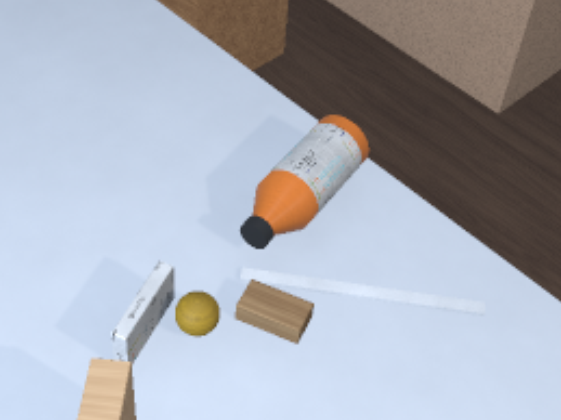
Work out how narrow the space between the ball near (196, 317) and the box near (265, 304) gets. about 0.015 meters
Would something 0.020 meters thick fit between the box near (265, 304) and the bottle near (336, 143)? yes
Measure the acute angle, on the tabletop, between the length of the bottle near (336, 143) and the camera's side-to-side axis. about 56°
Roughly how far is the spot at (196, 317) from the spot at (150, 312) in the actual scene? about 0.039 meters
